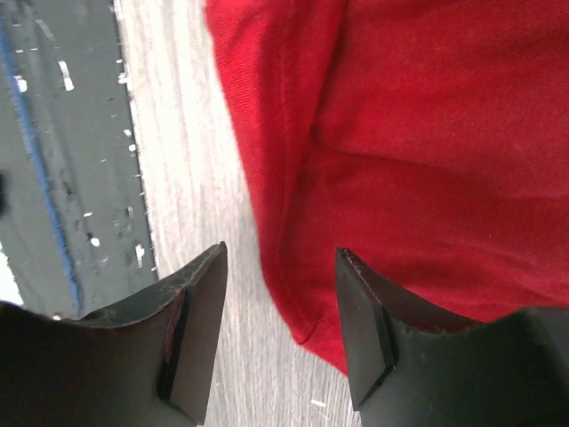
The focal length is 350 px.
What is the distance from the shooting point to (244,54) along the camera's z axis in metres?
0.10

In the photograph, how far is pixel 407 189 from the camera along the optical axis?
13.5 centimetres

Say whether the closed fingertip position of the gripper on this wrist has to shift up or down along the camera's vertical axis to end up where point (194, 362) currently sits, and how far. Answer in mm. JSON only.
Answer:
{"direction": "down", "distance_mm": 23}

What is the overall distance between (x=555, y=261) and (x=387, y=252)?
0.06m

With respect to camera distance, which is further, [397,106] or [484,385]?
[397,106]

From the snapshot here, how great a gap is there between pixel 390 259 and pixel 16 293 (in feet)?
0.80

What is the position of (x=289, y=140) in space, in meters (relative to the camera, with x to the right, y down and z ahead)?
(0.001, -0.024, 0.116)

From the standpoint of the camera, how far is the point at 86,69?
0.510 feet

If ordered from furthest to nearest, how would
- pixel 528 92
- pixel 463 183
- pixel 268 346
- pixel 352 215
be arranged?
pixel 268 346
pixel 352 215
pixel 463 183
pixel 528 92

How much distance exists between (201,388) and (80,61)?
0.15 meters

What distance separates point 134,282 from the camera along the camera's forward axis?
0.20 metres

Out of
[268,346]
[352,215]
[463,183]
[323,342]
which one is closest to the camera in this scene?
[463,183]

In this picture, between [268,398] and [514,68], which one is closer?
[514,68]

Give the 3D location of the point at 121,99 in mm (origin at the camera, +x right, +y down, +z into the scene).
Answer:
(-75, -52, 157)

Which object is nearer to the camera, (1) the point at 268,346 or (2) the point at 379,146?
(2) the point at 379,146

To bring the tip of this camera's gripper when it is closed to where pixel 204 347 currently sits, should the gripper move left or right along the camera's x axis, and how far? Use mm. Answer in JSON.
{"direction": "left", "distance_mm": 22}

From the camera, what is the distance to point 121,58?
15.0 cm

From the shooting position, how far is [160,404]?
0.247 ft

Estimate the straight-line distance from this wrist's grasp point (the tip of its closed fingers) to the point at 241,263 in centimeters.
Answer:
3.7

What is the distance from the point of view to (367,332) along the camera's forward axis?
0.282ft

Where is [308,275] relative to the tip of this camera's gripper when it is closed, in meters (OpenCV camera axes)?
(0.013, 0.011, 0.015)

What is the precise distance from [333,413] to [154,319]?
17.9 cm

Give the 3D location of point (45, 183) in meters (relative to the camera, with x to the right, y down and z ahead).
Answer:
(-0.131, -0.016, 0.187)

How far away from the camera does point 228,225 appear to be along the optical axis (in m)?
0.17

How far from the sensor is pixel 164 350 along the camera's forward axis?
72 mm

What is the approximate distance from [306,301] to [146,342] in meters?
0.11

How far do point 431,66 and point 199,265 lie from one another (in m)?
0.10
